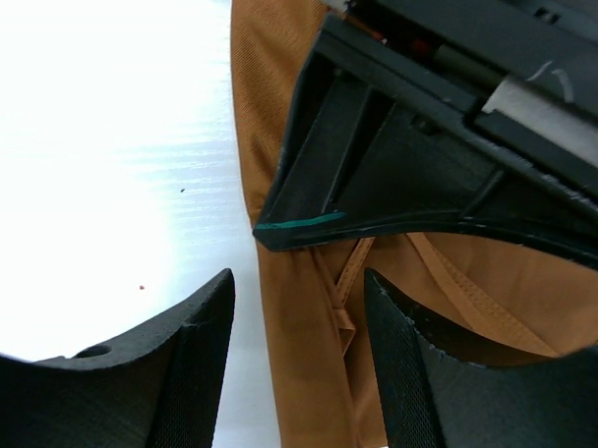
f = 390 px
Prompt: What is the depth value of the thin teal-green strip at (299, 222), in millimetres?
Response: about 140mm

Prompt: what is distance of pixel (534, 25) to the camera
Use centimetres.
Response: about 7.1cm

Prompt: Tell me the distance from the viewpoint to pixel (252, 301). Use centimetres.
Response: about 17.9cm

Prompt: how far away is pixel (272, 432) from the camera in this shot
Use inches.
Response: about 7.6in

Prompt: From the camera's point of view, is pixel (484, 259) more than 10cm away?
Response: yep

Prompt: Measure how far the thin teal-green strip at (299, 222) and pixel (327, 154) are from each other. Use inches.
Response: about 1.1in

